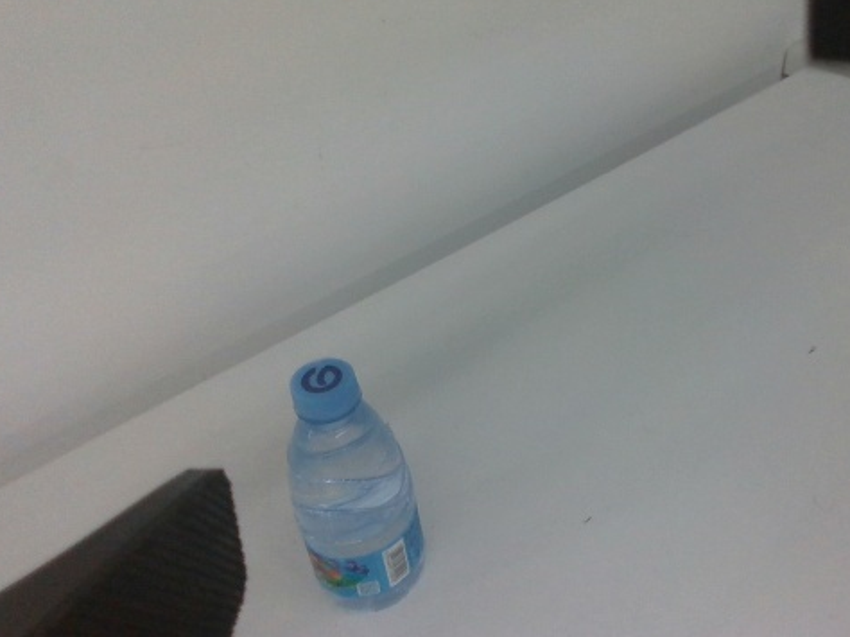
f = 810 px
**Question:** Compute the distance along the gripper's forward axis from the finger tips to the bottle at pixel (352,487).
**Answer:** 248 millimeters

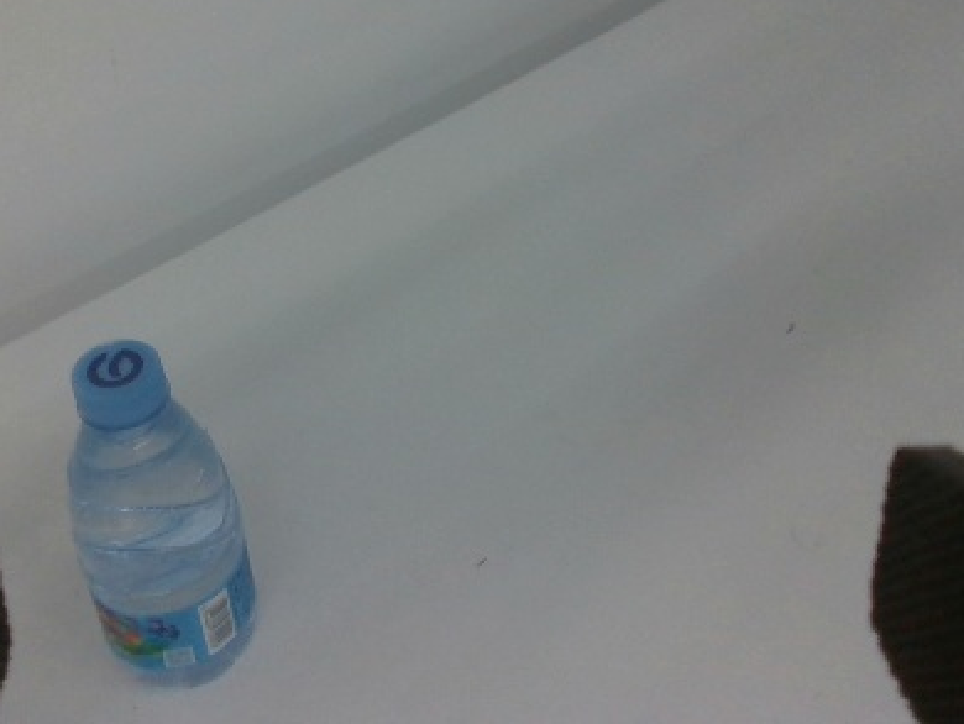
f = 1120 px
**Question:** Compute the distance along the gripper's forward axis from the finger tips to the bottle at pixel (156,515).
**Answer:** 247 millimeters

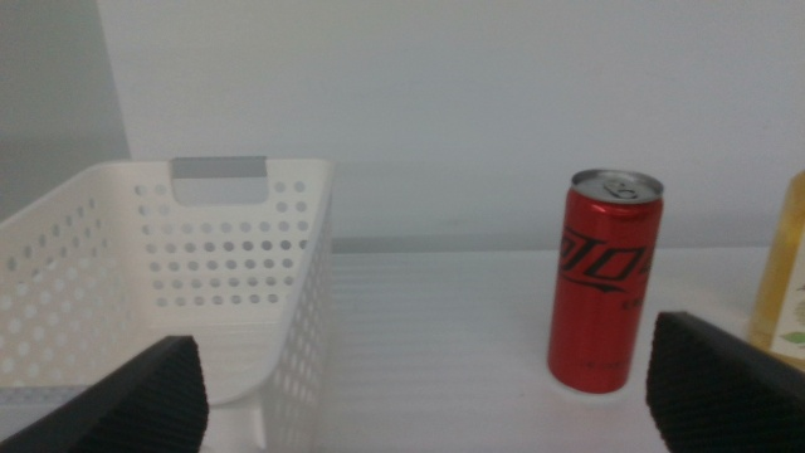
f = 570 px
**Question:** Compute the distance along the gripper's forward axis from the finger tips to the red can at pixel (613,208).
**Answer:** 209 millimeters

